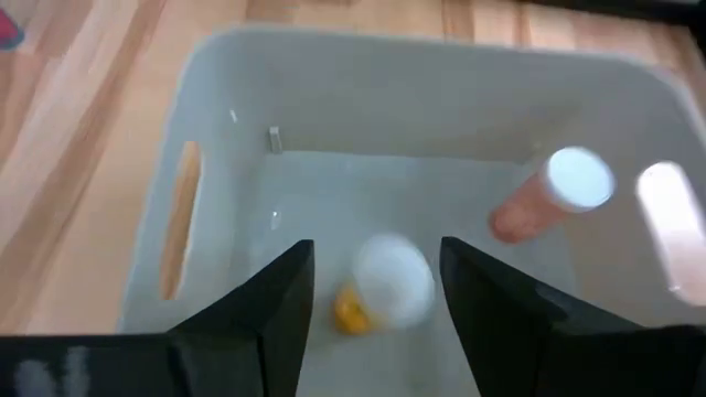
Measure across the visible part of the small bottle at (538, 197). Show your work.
Actual size ≈ 6.3 cm
Edges: (489, 223), (606, 164)
Size in pixels = √((606 − 489)² + (223 − 164)²) = 131 px
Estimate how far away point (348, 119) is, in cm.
17.8
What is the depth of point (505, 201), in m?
0.184
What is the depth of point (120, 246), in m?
0.174
